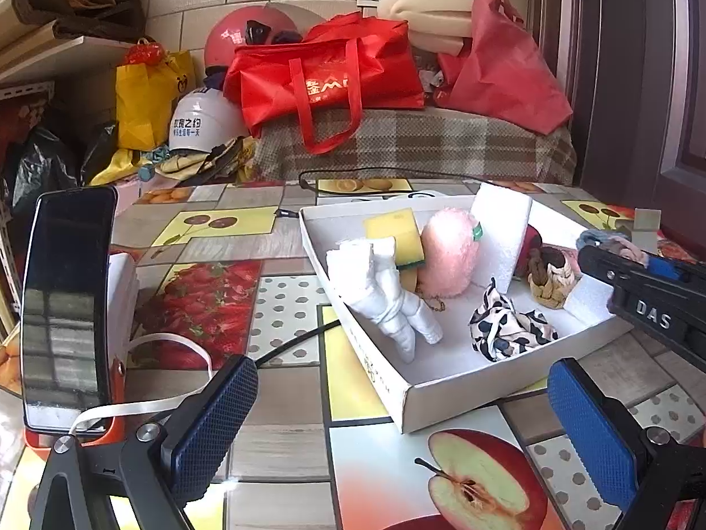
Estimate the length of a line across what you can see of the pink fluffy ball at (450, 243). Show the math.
Real span ≈ 7.1 cm
Endpoints: (446, 297), (453, 208)
Span in pixels = √((453 - 446)² + (297 - 208)²) = 89 px
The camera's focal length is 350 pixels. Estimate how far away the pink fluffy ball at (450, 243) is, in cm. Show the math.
Distance from the camera = focal length · real span / span in pixels = 350 · 7.1 / 89 = 27.9 cm
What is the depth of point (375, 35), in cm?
59.6
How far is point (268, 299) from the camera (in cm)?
27.5
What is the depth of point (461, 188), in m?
0.596
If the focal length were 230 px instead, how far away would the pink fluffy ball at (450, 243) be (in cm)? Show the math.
Distance from the camera = focal length · real span / span in pixels = 230 · 7.1 / 89 = 18.3 cm
